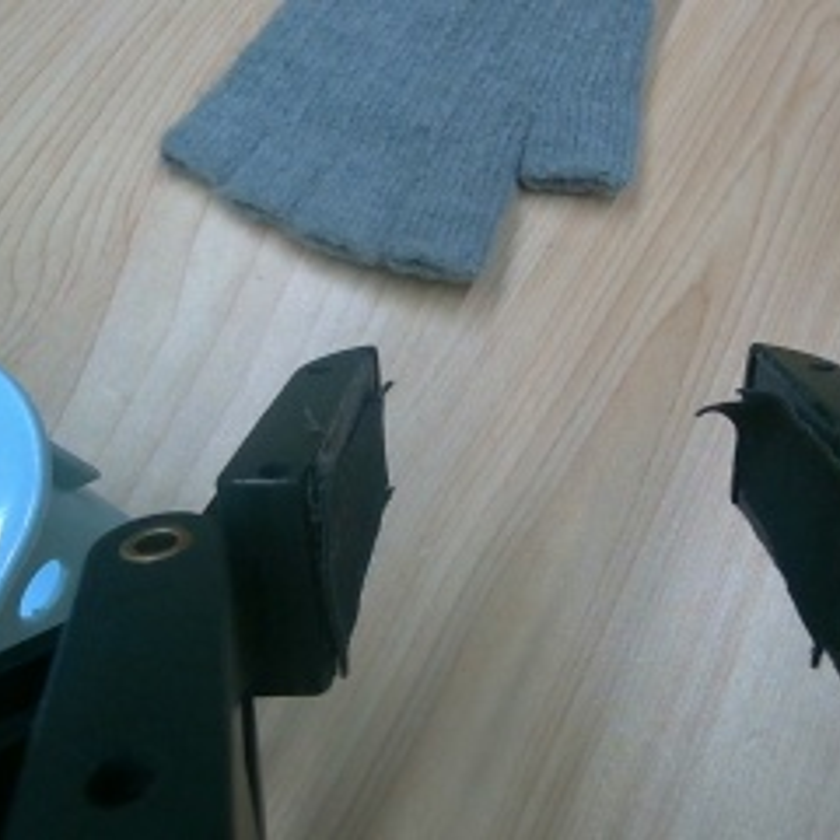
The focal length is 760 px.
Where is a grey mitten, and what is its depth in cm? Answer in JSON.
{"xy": [390, 106], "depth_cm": 20.1}
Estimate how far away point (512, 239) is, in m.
0.196
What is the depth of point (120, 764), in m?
0.052
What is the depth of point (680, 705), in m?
0.158
